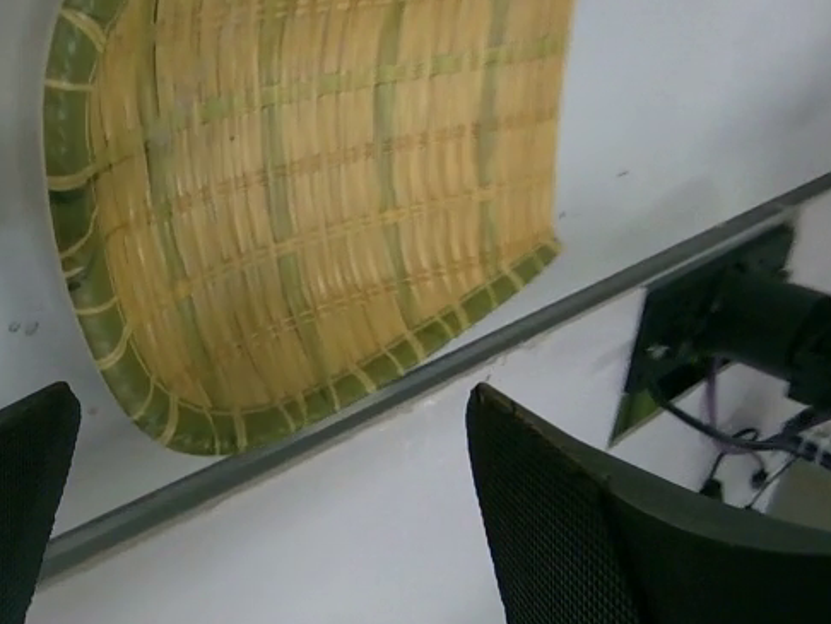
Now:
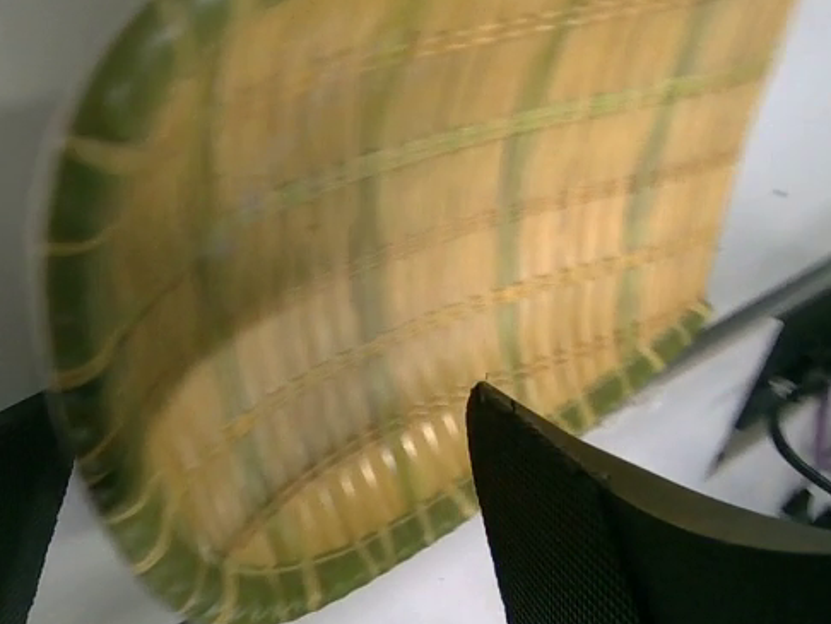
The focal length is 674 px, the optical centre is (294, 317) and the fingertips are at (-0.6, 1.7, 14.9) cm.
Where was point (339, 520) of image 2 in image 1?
[262, 383]
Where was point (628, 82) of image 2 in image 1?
[457, 49]
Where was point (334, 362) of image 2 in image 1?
[254, 254]
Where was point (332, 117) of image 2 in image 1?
[239, 51]
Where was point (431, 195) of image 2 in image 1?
[320, 126]
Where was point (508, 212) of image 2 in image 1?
[382, 147]
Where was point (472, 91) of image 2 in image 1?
[341, 45]
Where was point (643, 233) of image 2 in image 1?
[490, 171]
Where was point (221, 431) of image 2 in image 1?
[167, 288]
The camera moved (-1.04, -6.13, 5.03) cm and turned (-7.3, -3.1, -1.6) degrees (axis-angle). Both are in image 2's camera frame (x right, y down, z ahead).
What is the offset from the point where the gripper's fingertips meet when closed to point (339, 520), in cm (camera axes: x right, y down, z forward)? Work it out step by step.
Same point in image 1: (262, 383)
Lens distortion: small
Without the rotation = (262, 383) rotated by (7.3, 3.1, 1.6) degrees = (298, 296)
Shift in y = 296 - 520 = -224 px
Pixels from centre = 296 - 317 = -21 px
Depth = (focal length * move down - pixels from centre * move ahead) / shift = (674 * (-6.13) - (-21) * 5.03) / (-224) = (-4131.62 - (-105.63)) / (-224) = -4025.99 / (-224) = 18.0 cm
Right of the camera = (x - centre x) * depth / focal length = (339 - 294) * 18.0 / 674 = 1.2 cm
Down from the camera = (y - centre y) * depth / focal length = (520 - 317) * 18.0 / 674 = 5.4 cm
Offset = (right, down, depth) - fingertips = (1.2, 5.4, 18.0) - (-0.6, 1.7, 14.9) = (1.8, 3.7, 3.1) cm
Between the fingers? no
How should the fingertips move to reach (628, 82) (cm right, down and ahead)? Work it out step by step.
Same point in image 1: (457, 49)
Lens distortion: small
Without the rotation = (457, 49) rotated by (7.3, 3.1, 1.6) degrees = (517, -56)
Shift in y = -56 - 82 = -138 px
Pixels from centre = -56 - 317 = -373 px
Depth = (focal length * move down - pixels from centre * move ahead) / shift = (674 * (-6.13) - (-373) * 5.03) / (-138) = (-4131.62 - (-1876.19)) / (-138) = -2255.43 / (-138) = 16.3 cm
Right of the camera = (x - centre x) * depth / focal length = (628 - 294) * 16.3 / 674 = 8.1 cm
Down from the camera = (y - centre y) * depth / focal length = (82 - 317) * 16.3 / 674 = -5.7 cm
Offset = (right, down, depth) - fingertips = (8.1, -5.7, 16.3) - (-0.6, 1.7, 14.9) = (8.7, -7.4, 1.4) cm
Between the fingers? no
